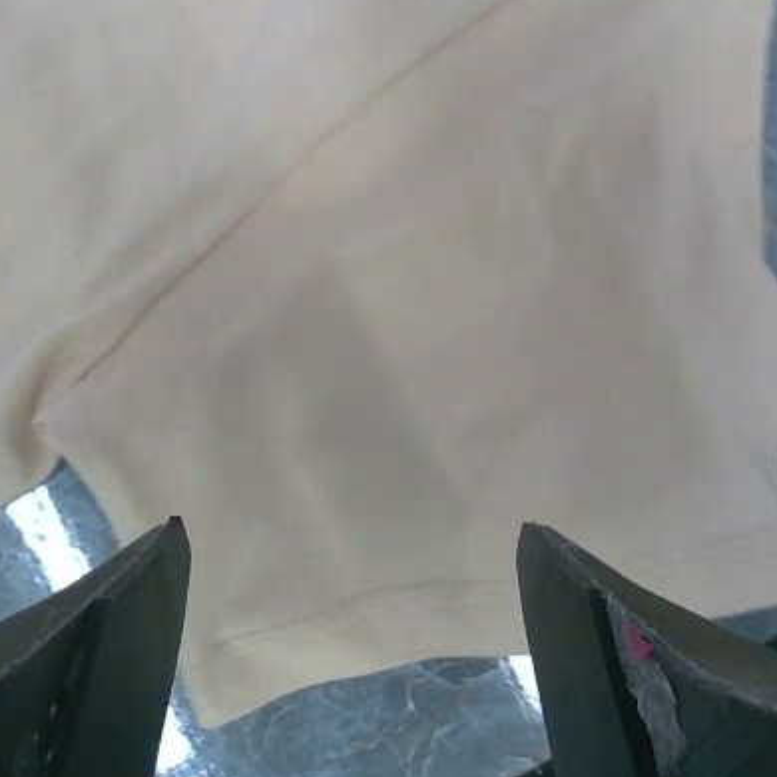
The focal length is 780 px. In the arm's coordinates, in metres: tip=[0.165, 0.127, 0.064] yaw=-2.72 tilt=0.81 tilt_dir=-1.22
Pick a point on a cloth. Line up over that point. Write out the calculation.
Cloth: pixel (359, 258)
Going straight down, the gripper lands at: (339, 505)
Offset right in the image ≈ 0.006 m
Offset up in the image ≈ 0.064 m
Image right, in the arm's axes = (cos(yaw), sin(yaw)) = (cos(-2.72), sin(-2.72)) = (-0.912, -0.409)
Image up, in the arm's axes = (-sin(yaw), cos(yaw)) = (0.409, -0.912)
Move = offset right × image right + offset up × image up = 0.006 × (-0.912, -0.409) + 0.064 × (0.409, -0.912) = (0.021, -0.061) m
New position = tip + move = (0.165, 0.127) + (0.021, -0.061) = (0.186, 0.066) m
Length of the move = √(0.021² + (-0.061)²) = 0.065 m
Already lined up (within 0.02 m)? 0.065 ≥ 0.02, so no
